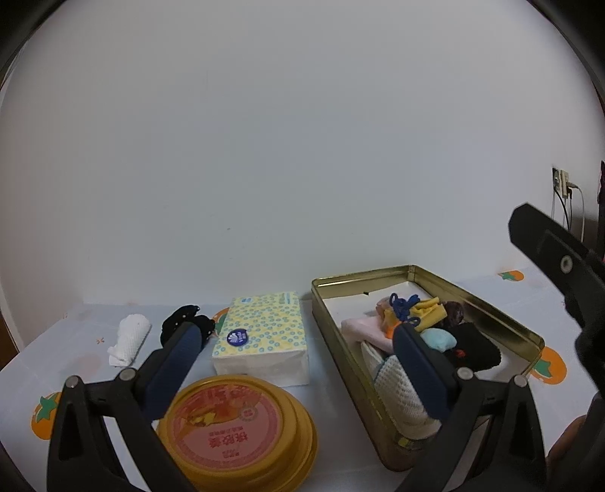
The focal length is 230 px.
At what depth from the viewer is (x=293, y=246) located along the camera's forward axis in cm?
37.8

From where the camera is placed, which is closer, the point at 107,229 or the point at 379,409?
the point at 379,409

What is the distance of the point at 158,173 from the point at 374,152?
36.1 centimetres

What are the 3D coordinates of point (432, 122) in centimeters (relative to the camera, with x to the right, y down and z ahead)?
(23.7, -24.3, 31.2)

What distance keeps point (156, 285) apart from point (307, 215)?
312mm

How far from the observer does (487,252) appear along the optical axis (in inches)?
15.76

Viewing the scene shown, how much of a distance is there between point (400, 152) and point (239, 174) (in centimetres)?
26.4

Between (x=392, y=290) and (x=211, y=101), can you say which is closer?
(x=211, y=101)

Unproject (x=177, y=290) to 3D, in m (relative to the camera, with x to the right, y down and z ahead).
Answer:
(-0.228, 0.058, 0.393)

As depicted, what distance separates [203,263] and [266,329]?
0.208 metres

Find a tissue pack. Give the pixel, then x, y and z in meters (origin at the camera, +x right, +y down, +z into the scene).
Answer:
(265, 333), at (-0.033, 0.074, 0.222)

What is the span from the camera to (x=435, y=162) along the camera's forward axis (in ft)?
1.109

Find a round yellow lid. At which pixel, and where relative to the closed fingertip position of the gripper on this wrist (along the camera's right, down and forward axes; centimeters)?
(238, 420), offset (-3.9, 7.2, -0.7)

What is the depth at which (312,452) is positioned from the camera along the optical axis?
109mm

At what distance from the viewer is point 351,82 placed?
29.0 cm

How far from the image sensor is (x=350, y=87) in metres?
0.293

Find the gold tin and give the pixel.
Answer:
[503,322]

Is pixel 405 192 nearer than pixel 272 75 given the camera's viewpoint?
No

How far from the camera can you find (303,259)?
0.386m

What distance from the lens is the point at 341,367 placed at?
0.728 feet
